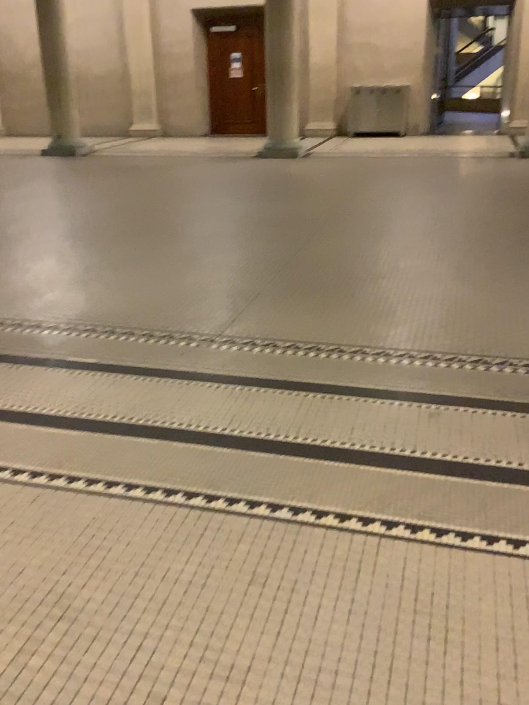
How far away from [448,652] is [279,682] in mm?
455

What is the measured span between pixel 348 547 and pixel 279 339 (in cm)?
193

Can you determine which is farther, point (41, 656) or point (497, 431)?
point (497, 431)

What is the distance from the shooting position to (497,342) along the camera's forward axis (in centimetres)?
391

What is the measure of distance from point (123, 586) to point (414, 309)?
2.82 metres

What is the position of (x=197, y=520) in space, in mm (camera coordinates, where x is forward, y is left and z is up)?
(2417, 230, -572)

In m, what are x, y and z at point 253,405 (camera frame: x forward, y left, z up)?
(3.26, 0.05, -0.24)

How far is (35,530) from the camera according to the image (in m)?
2.41

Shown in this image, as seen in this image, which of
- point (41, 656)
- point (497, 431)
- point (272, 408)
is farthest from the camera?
point (272, 408)

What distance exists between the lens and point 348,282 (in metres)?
4.89

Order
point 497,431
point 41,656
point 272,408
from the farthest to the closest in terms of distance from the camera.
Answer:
point 272,408 > point 497,431 > point 41,656

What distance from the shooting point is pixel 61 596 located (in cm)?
211

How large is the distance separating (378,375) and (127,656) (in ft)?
6.62

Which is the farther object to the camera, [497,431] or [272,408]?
[272,408]

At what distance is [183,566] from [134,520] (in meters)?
0.30

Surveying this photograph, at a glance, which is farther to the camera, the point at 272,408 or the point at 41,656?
the point at 272,408

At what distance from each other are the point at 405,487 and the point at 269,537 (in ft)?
1.88

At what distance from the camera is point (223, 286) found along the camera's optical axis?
4875 mm

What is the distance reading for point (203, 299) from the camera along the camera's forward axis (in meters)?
4.67

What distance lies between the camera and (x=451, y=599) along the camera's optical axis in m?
2.06

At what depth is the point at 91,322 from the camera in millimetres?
4327

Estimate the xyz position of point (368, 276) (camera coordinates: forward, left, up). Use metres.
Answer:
(4.99, -0.74, 0.54)

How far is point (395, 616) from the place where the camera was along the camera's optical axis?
2.01 m
